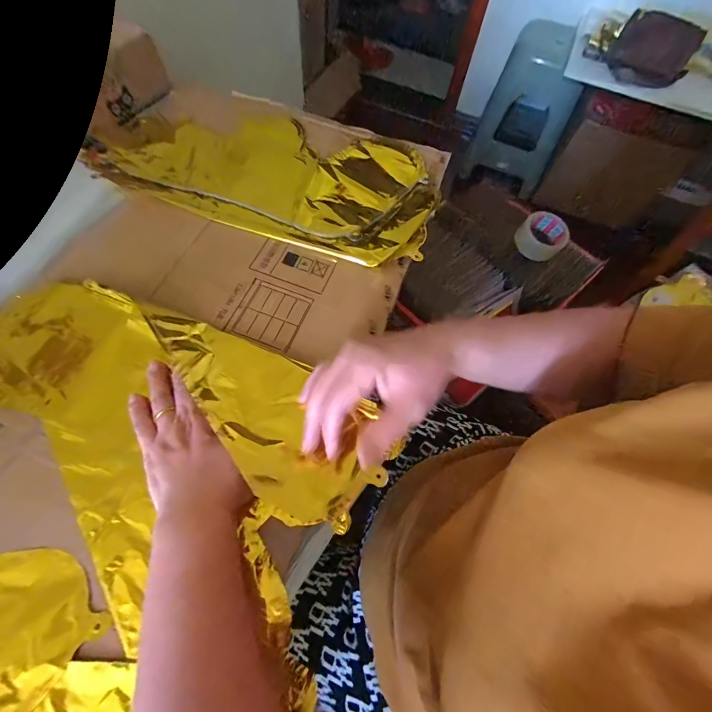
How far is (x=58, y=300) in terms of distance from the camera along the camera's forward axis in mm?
343

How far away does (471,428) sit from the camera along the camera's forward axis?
0.50 metres

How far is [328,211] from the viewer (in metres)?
0.42

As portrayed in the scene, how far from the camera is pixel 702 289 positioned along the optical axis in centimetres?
73.4

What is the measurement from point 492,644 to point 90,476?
316mm

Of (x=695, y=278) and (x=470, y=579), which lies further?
(x=695, y=278)

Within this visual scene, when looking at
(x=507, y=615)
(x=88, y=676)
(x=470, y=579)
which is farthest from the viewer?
(x=88, y=676)

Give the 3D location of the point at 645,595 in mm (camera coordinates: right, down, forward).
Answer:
(115, 95, 133)

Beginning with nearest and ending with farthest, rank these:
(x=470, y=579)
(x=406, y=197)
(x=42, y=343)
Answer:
1. (x=470, y=579)
2. (x=42, y=343)
3. (x=406, y=197)

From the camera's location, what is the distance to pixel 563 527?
16.7 cm

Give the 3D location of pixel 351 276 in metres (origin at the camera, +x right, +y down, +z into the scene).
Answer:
(-0.005, -0.093, 0.390)

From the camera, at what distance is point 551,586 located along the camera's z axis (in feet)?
0.51

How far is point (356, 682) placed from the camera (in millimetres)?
369

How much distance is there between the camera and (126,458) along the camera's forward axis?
29.3 cm

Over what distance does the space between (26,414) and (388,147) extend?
1.749ft

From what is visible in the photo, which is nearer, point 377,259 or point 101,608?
point 101,608

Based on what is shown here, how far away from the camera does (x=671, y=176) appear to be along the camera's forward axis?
135.6 centimetres

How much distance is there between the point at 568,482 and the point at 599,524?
0.02 m

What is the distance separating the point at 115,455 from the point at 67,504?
46mm

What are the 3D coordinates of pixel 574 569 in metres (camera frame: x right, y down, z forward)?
(0.101, 0.099, 0.154)

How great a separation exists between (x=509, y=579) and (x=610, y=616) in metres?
0.05

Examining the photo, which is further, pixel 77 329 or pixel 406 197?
pixel 406 197

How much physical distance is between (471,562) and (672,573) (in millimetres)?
107
